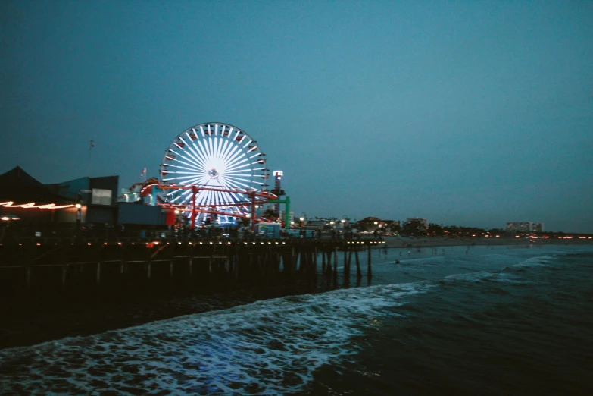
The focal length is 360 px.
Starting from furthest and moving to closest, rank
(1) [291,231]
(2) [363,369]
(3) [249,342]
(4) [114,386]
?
1. (1) [291,231]
2. (3) [249,342]
3. (2) [363,369]
4. (4) [114,386]

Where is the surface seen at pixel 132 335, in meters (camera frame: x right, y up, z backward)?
(-5.84, -4.91, -12.73)

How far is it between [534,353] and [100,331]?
50.7 feet

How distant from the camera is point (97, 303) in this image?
18.0m

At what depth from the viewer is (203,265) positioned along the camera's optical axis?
3081 centimetres

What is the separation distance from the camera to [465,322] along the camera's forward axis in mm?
16500

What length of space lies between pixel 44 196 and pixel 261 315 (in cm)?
1878

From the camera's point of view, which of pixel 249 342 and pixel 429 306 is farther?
pixel 429 306

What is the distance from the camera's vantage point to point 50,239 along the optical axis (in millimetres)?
19812

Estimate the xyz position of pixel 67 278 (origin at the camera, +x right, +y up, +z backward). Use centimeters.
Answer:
(-1549, -546, -2412)

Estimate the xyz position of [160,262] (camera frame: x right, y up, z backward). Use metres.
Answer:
(-11.37, -5.40, -29.70)

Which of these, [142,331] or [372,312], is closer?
[142,331]

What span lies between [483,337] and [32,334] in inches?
659

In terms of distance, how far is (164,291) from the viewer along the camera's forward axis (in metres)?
22.1

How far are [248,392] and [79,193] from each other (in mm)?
28867

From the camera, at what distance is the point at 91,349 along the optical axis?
36.4 ft

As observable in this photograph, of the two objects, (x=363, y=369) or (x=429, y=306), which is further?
(x=429, y=306)

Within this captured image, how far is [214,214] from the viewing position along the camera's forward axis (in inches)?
1983

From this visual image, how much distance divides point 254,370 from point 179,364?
7.10 feet

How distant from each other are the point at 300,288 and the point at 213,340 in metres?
13.5

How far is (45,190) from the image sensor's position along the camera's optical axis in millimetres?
25203

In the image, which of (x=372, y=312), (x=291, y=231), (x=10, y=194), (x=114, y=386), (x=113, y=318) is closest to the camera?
(x=114, y=386)

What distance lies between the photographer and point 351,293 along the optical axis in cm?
2373
